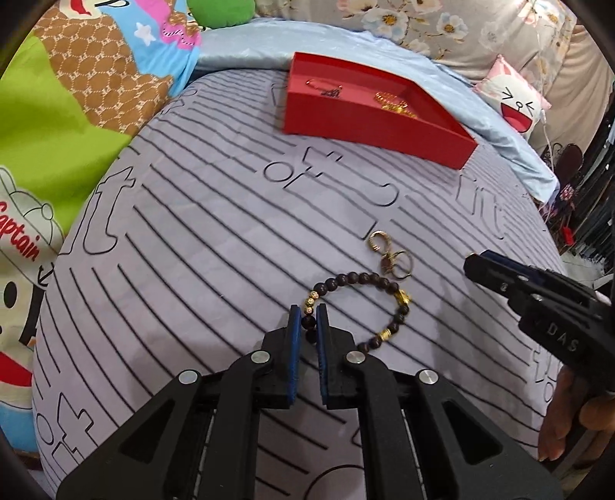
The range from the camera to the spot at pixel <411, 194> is 20.8 centimeters.
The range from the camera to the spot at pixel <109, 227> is 13.5 centimeters.
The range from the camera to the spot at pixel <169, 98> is 27.1 centimeters.
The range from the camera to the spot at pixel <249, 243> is 15.2 centimeters.
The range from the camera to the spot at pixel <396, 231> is 18.0 centimeters.
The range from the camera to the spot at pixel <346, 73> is 34.3 centimeters.
